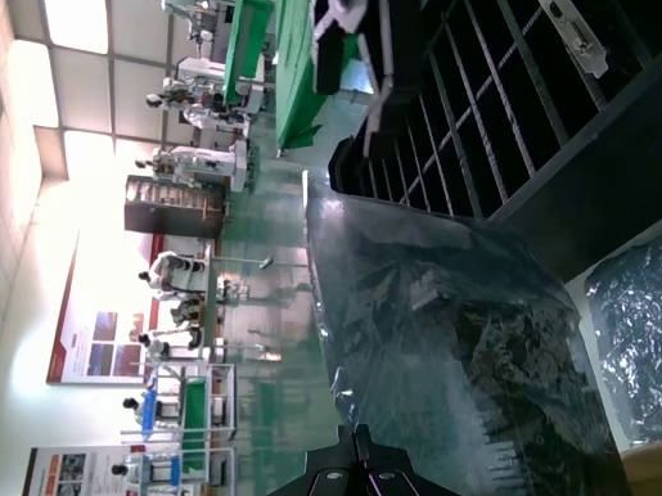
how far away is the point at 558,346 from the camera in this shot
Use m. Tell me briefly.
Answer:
Maybe 0.24 metres.
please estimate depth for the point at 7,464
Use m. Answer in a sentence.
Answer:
Its depth is about 6.05 metres.
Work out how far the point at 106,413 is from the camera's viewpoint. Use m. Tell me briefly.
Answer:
About 6.66 metres from the camera.
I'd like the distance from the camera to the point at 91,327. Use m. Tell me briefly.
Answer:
7.06 metres, roughly.
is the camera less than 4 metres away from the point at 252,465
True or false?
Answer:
false
